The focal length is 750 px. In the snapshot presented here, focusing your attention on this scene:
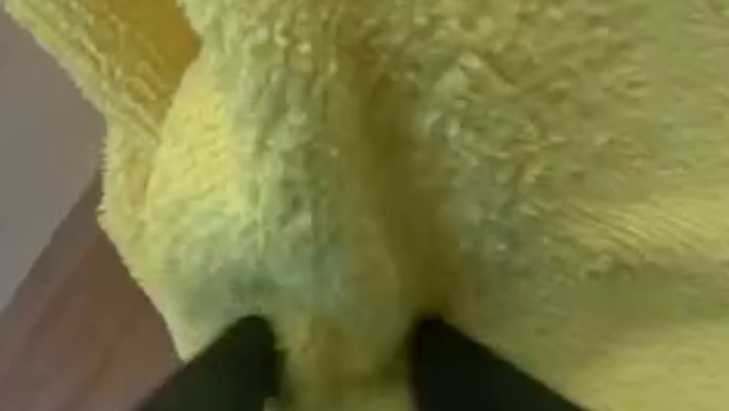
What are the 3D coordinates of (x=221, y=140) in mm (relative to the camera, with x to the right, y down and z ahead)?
(-17, -8, 90)

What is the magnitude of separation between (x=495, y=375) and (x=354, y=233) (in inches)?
0.91

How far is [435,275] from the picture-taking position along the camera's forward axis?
10.2 cm

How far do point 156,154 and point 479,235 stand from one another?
1.71 inches

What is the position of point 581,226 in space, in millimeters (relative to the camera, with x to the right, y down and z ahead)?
(27, 3, 100)

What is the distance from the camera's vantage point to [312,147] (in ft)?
0.283

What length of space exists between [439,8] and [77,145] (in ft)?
0.213

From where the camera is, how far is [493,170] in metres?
0.095

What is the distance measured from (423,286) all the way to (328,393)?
1.9 cm

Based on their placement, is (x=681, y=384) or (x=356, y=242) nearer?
(x=356, y=242)

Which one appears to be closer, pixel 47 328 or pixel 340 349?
pixel 340 349

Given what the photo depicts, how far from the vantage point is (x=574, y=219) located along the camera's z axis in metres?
0.100

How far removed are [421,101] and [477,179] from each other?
0.013 m

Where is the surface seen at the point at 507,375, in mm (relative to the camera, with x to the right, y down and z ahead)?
(16, 19, 87)

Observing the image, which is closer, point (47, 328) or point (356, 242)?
point (356, 242)

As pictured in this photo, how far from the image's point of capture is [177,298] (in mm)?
100

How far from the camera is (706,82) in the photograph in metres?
0.101

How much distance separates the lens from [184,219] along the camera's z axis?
9.3 centimetres

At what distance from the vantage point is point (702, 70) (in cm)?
10.0

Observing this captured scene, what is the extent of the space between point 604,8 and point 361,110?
3.1 centimetres

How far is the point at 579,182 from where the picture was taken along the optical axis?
9.9cm
